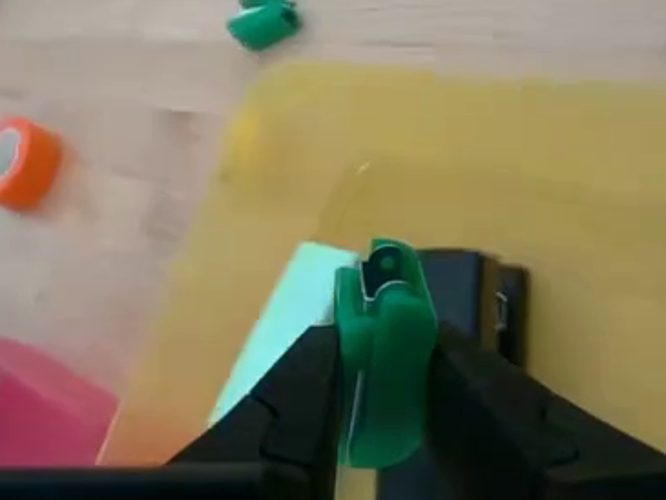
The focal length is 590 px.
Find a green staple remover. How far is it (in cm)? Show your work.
Location: (376, 349)
Endpoints: (382, 239), (391, 464)
Size in the image = √((391 − 382)² + (464 − 239)²) = 225 px
Actual size ≈ 3.7 cm
Depth = focal length × actual size / size in the image = 590 × 3.7 / 225 = 9.7 cm
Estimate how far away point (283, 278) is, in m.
0.230
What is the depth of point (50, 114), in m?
0.429
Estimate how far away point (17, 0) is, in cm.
51.4
